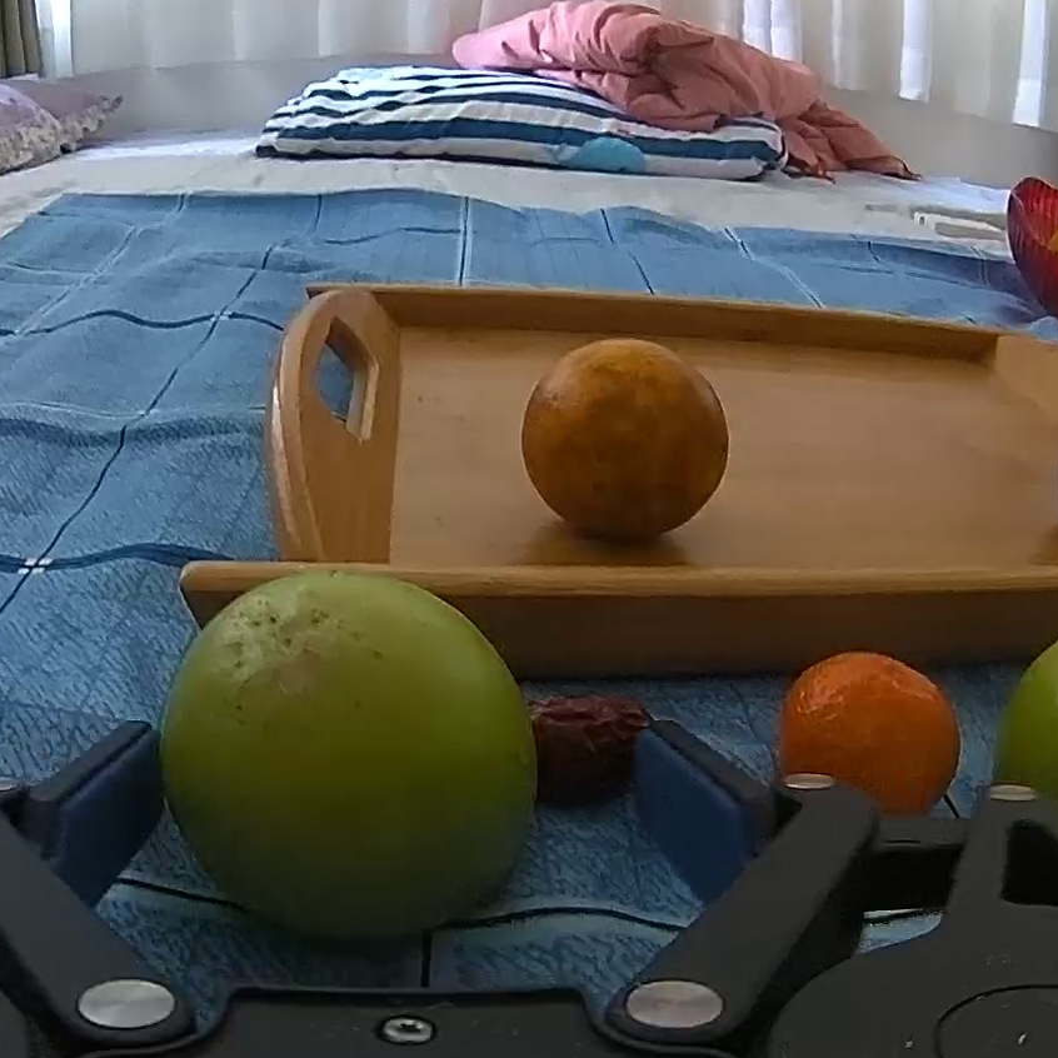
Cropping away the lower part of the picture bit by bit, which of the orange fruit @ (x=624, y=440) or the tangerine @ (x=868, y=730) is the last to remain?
the orange fruit
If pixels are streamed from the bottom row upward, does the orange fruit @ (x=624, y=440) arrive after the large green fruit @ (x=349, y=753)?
yes
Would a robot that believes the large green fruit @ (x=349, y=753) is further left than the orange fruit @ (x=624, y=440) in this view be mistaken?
no
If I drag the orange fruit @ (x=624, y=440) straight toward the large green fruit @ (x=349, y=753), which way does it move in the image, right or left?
left
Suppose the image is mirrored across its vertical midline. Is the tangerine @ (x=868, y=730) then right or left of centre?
left
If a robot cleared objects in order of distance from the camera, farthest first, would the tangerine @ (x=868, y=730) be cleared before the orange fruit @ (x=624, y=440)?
no
